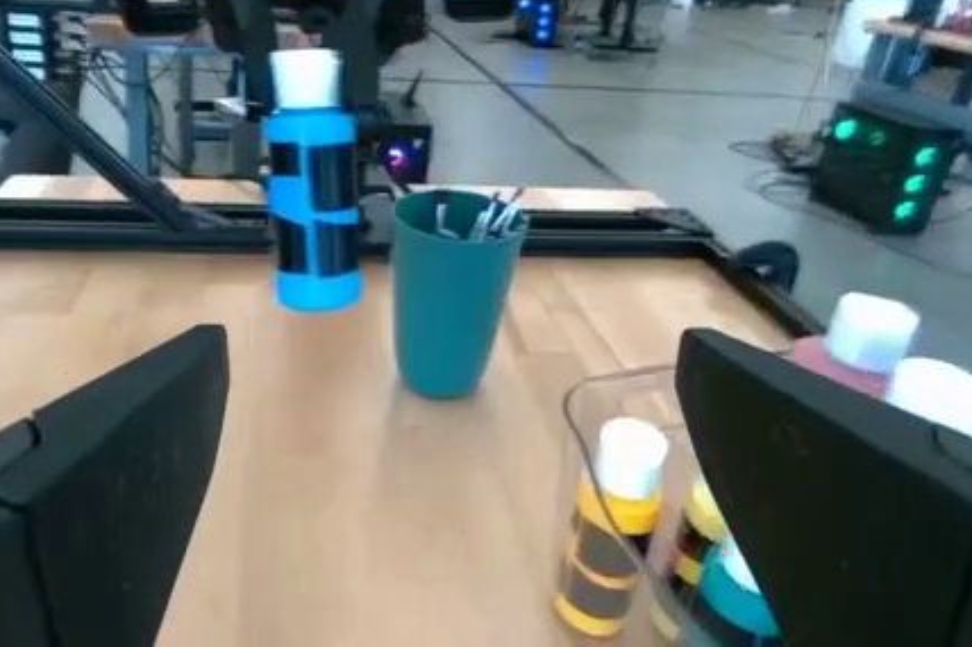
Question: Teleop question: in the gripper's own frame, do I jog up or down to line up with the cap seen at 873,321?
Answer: It's down.

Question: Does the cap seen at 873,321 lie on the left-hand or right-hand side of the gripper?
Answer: For the cap seen at 873,321, it's right.

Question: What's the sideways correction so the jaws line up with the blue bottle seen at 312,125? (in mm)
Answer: 40mm left, roughly.

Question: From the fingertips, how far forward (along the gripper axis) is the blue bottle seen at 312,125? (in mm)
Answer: Around 170mm to go.

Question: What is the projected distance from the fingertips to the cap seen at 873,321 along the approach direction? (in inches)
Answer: 6.2in.

